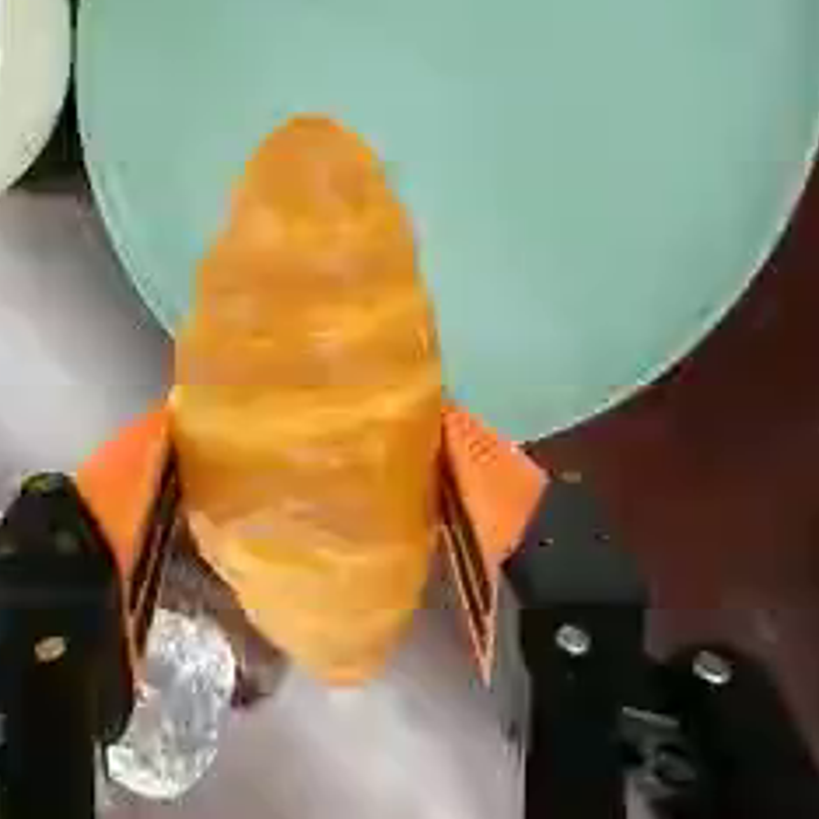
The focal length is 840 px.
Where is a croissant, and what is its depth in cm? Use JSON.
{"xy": [309, 379], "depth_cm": 16.1}
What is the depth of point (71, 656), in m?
0.123
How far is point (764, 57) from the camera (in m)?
0.225
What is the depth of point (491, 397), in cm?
27.6
